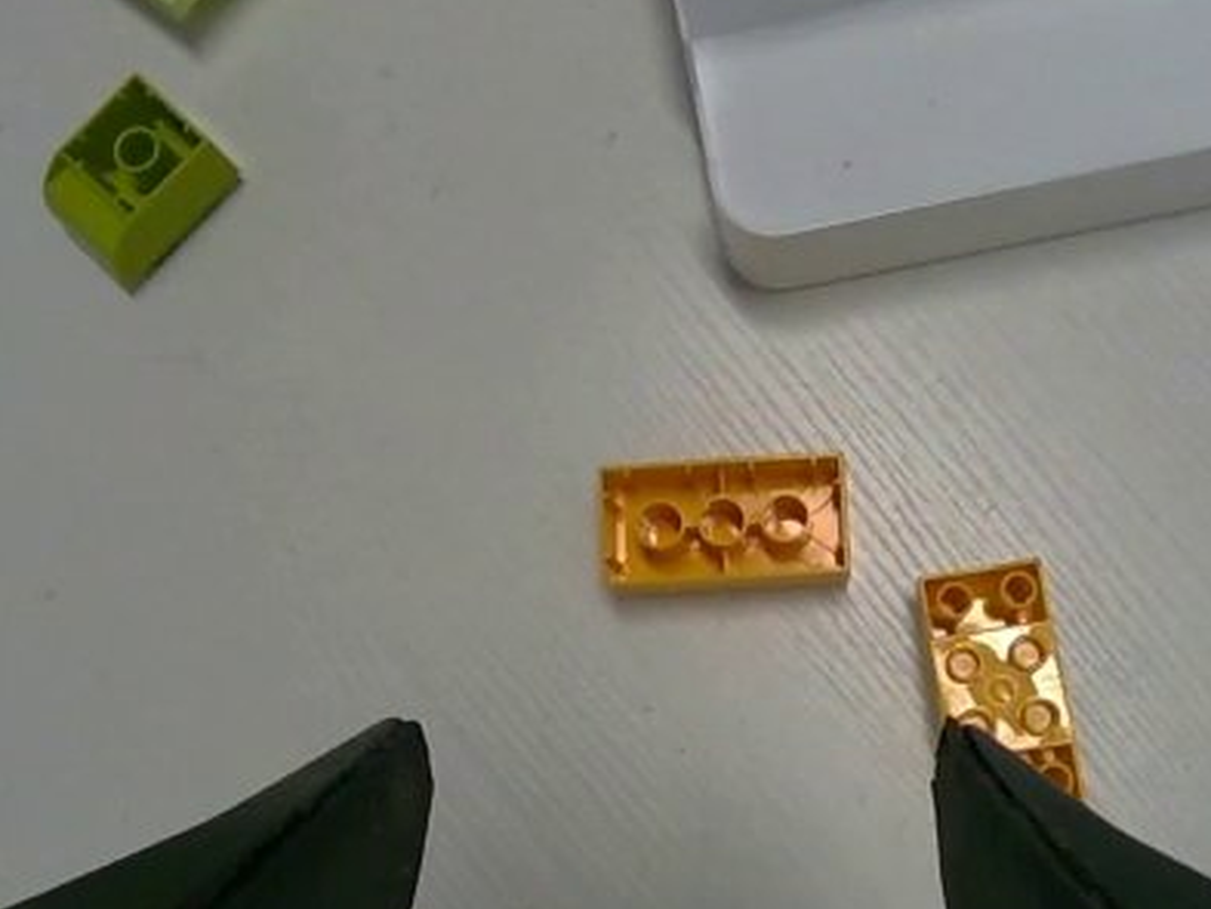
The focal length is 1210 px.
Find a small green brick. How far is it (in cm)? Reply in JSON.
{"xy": [137, 177], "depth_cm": 33.4}
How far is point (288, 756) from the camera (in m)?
0.330
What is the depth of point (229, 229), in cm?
35.0
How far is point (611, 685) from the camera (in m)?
0.327
